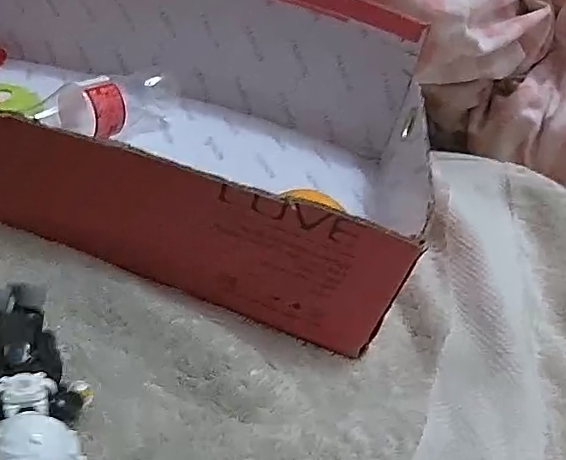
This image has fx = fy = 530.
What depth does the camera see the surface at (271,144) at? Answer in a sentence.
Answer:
The estimated depth of the surface at (271,144) from the camera is 11.5 in.
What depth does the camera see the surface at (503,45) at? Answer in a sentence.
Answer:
The estimated depth of the surface at (503,45) from the camera is 13.5 in.
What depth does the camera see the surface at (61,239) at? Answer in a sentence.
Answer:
The estimated depth of the surface at (61,239) from the camera is 7.1 in.
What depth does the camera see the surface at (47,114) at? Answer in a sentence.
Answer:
The estimated depth of the surface at (47,114) from the camera is 8.7 in.
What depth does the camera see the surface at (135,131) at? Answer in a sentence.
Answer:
The estimated depth of the surface at (135,131) from the camera is 10.4 in.
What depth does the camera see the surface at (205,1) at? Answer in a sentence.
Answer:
The estimated depth of the surface at (205,1) from the camera is 11.3 in.
